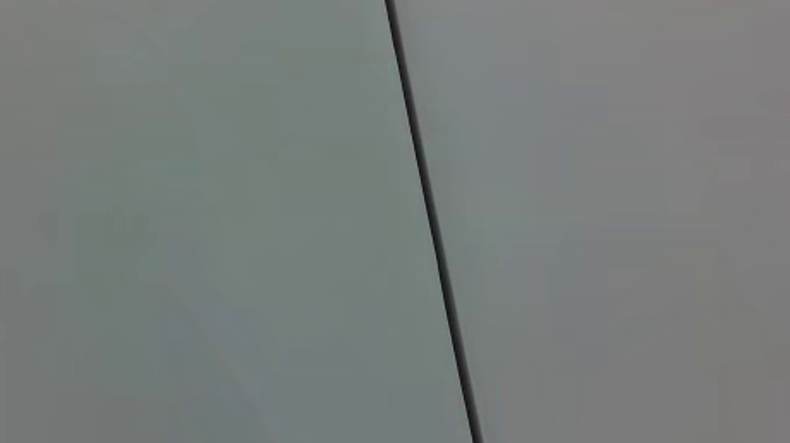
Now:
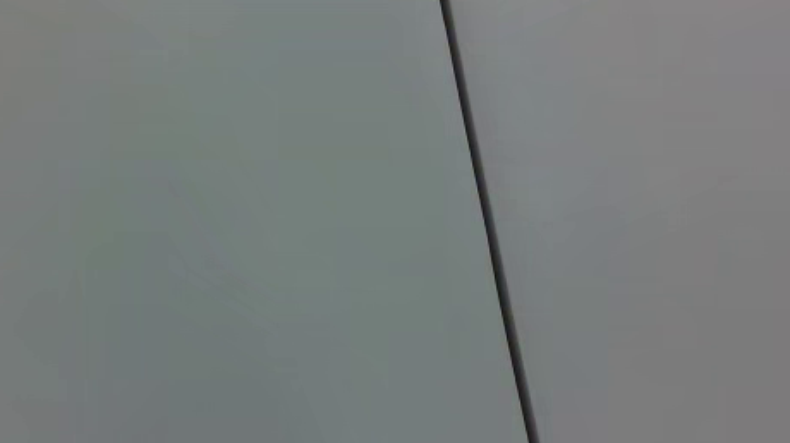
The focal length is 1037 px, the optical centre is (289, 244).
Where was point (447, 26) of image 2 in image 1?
[393, 31]
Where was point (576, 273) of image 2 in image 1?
[521, 279]
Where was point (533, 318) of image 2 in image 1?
[478, 324]
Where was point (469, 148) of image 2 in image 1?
[415, 154]
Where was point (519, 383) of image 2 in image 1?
[465, 390]
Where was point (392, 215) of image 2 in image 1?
[337, 222]
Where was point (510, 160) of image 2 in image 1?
[456, 166]
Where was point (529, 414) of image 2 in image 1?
[475, 421]
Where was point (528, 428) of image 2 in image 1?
[473, 434]
